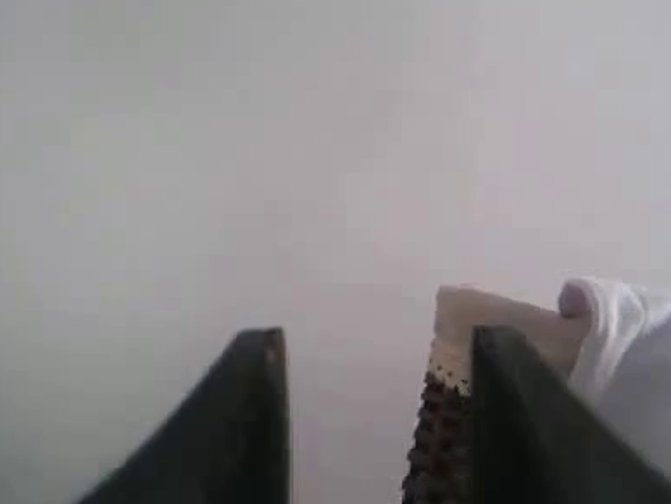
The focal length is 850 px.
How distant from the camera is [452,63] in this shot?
0.701 meters

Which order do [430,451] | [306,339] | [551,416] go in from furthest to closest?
[306,339] > [430,451] > [551,416]

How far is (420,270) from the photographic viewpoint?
27.84 inches

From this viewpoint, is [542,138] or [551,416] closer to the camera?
[551,416]

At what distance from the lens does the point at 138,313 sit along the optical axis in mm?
669

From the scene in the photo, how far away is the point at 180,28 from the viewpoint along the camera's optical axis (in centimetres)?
66.2

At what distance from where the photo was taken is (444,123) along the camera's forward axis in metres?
0.703

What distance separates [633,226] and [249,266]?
13.19 inches

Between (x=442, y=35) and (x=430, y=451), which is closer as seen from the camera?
(x=430, y=451)

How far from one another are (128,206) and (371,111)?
20.7 cm

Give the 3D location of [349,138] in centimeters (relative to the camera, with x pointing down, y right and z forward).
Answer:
(-9.3, 1.1, 69.1)

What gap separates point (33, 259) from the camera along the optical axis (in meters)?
0.655

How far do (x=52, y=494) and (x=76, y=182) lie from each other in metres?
0.231

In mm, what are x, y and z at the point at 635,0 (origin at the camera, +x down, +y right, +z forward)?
(-222, 266, 727)

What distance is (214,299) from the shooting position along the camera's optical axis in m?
0.680

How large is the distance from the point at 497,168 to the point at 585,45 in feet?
0.445

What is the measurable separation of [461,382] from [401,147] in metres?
0.242

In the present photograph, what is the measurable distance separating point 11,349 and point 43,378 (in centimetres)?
3.2

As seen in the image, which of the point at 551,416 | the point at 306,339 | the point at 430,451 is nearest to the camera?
the point at 551,416

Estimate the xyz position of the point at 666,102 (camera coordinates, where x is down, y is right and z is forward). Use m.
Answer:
(-0.132, 0.294, 0.735)

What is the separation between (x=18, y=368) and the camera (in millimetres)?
657

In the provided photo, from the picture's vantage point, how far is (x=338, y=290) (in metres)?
0.697

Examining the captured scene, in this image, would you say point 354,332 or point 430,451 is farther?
point 354,332
